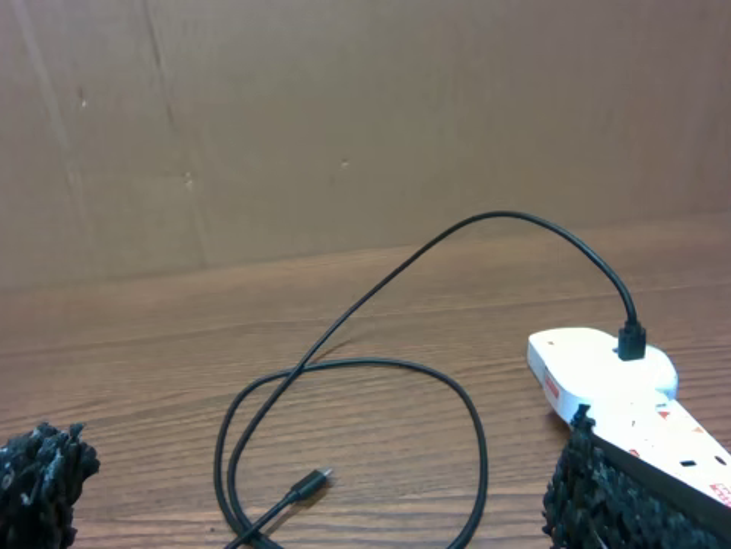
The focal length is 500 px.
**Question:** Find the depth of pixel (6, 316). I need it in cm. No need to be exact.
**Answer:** 56cm

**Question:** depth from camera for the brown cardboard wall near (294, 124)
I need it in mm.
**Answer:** 571mm

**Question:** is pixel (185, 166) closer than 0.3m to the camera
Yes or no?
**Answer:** No

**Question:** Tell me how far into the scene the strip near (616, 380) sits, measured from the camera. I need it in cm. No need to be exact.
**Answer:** 30cm

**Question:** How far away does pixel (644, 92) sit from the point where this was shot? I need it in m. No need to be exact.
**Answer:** 0.59m

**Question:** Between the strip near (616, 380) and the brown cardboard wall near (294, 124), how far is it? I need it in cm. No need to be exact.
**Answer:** 43cm

